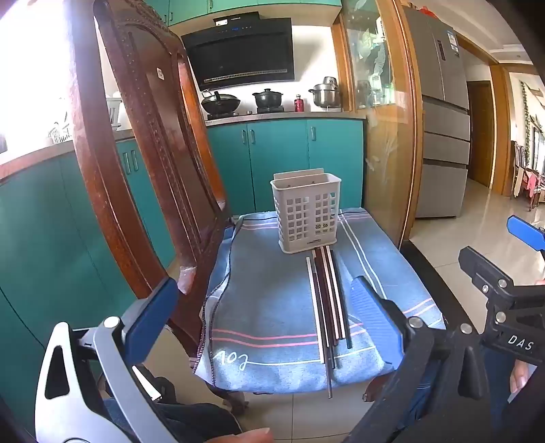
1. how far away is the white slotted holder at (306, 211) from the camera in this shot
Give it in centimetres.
Estimated at 43.1 cm.
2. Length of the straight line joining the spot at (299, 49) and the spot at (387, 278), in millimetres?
About 2075 mm.
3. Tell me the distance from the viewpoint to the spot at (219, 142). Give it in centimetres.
Estimated at 142.0 cm.
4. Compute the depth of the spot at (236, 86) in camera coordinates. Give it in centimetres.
165.0 cm.
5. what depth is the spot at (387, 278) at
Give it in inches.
It's 13.0 in away.
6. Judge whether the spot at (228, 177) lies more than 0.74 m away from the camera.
yep
